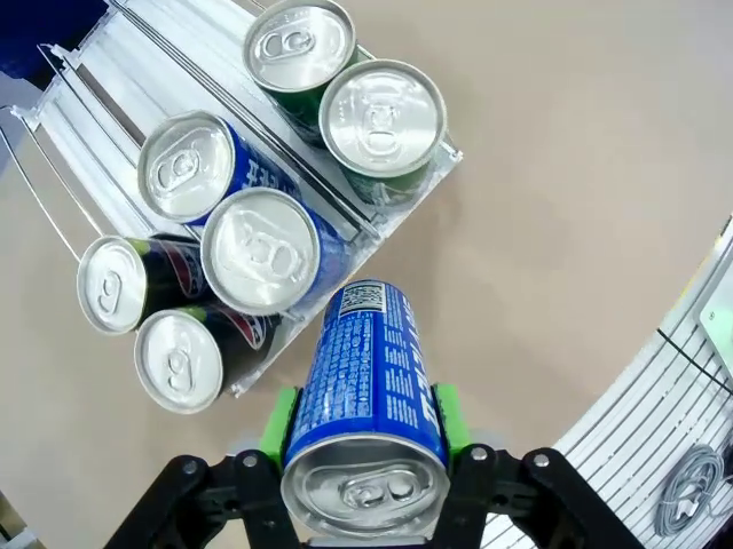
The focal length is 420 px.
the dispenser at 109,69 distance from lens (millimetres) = 308
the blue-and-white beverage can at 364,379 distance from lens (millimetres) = 127
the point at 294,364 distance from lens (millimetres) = 313
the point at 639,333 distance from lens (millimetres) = 297
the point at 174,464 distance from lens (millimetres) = 96
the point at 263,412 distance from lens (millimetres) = 317
